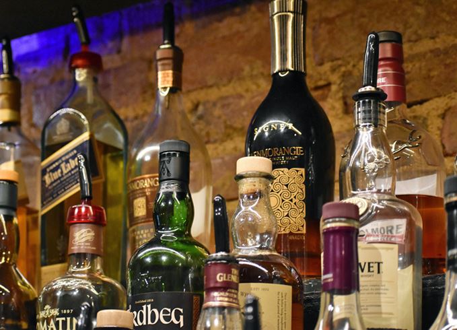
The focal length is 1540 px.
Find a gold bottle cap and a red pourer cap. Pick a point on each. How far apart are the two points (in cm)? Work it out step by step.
Gold bottle cap: at (254, 165), depth ≈ 144.8 cm
Red pourer cap: at (87, 214), depth ≈ 153.9 cm
Gap across the image ≈ 17.2 cm
Depth gap = 153.9 - 144.8 = 9.1 cm
Distance = √(gap across the image² + depth gap²) = √(17.2² + 9.1²) = 19.5 cm
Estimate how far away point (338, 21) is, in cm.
182.4
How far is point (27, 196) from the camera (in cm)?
181.5
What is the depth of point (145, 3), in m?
1.983
